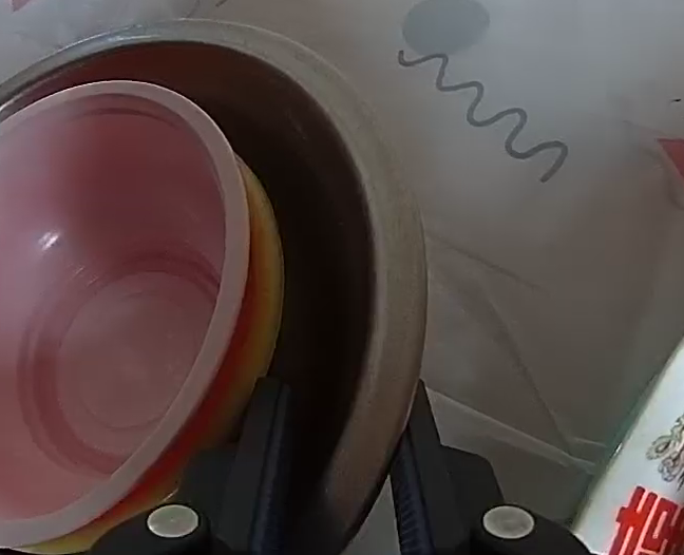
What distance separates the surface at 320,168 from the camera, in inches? 5.3 inches from the camera.
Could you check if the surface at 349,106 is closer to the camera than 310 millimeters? yes
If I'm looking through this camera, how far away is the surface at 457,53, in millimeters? Maybe 202 millimeters.
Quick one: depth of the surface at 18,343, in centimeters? It's roughly 17.4 centimeters from the lens.
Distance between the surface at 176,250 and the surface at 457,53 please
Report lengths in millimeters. They're about 110 millimeters apart.
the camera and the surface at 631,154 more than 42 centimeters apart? no
